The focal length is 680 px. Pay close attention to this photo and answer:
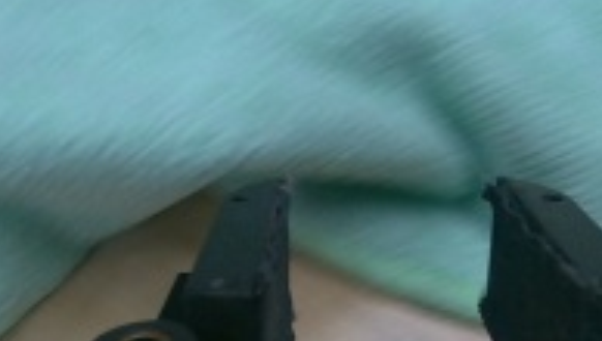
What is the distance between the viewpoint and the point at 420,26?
0.504 ft

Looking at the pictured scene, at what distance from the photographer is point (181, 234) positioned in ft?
0.512

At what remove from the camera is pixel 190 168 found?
5.58 inches

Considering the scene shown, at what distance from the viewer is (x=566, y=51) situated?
0.161 m

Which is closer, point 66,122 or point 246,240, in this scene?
point 246,240

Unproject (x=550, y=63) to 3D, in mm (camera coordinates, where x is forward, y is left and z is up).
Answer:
(157, -59, 25)

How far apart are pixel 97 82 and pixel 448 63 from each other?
7.8 cm

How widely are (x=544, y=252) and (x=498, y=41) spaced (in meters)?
0.086

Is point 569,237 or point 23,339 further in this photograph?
point 23,339

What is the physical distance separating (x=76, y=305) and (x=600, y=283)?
11.3 centimetres

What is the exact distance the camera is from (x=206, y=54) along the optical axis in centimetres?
15.5

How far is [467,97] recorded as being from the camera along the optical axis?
0.493 feet

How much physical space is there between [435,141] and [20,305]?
9.8cm

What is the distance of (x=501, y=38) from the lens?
0.157 metres

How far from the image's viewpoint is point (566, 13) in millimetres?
170

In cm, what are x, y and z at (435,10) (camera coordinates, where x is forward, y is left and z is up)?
(15.8, -3.2, 3.7)

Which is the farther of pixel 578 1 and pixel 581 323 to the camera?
pixel 578 1
